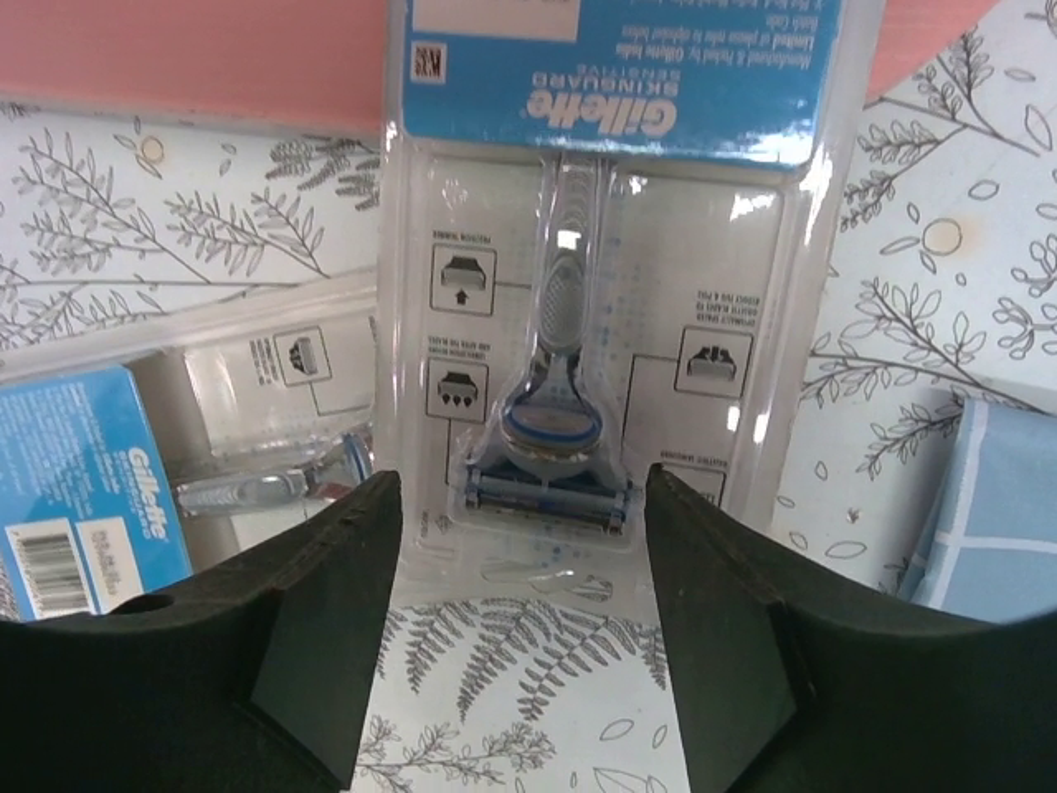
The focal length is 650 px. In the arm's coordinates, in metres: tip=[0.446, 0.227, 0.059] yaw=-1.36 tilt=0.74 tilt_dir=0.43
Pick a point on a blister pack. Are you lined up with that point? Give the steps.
Blister pack: pixel (615, 172)
Going straight down, the gripper lands at: (530, 477)
Gap right in the picture ~ 0.019 m
Gap up in the picture ~ 0.070 m
Picture right, in the arm's axes = (cos(yaw), sin(yaw)) = (cos(-1.36), sin(-1.36)) = (0.209, -0.978)
Picture up, in the arm's axes = (-sin(yaw), cos(yaw)) = (0.978, 0.209)
Move = gap right * picture right + gap up * picture up = 0.019 * (0.209, -0.978) + 0.070 * (0.978, 0.209) = (0.072, -0.004) m
New position = tip + move = (0.446, 0.227) + (0.072, -0.004) = (0.518, 0.223) m
Length of the move = sqrt(0.072**2 + (-0.004)**2) = 0.072 m
Lined up (within 0.02 m)? 0.072 >= 0.02, so no
